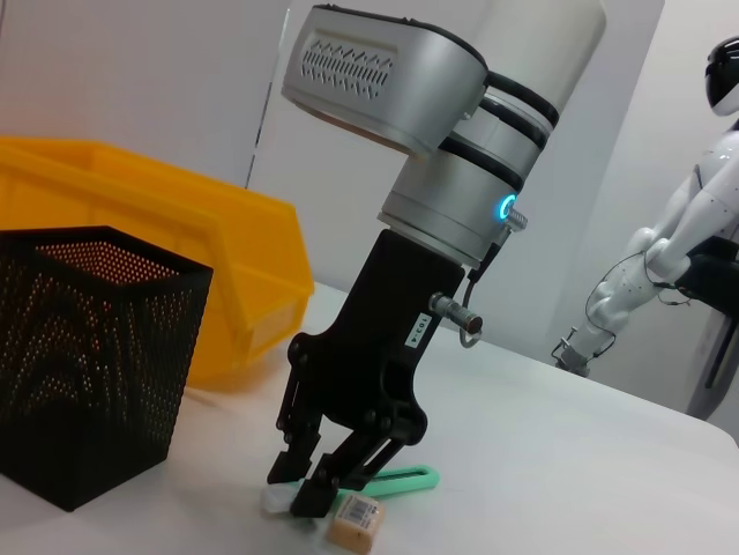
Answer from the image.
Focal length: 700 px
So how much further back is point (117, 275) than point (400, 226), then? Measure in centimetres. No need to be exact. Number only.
5

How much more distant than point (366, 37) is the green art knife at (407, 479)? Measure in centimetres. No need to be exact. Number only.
14

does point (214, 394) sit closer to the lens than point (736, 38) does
Yep

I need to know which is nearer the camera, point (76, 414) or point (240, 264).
point (76, 414)

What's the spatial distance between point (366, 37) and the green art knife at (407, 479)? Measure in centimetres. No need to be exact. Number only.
26

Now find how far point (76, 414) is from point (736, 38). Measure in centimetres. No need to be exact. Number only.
209

